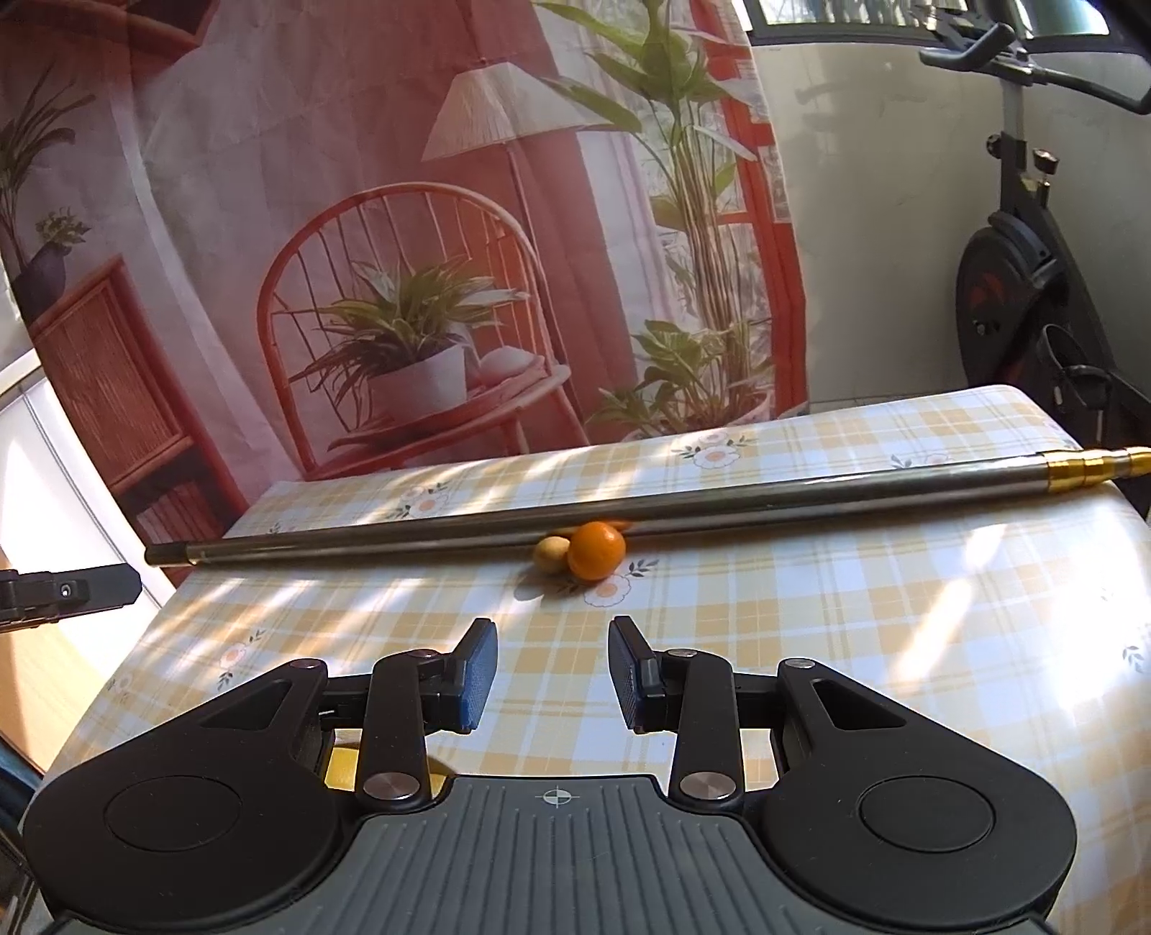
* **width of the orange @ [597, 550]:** 3.9 cm
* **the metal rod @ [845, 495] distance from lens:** 30.5 cm
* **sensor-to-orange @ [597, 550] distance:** 33.4 cm
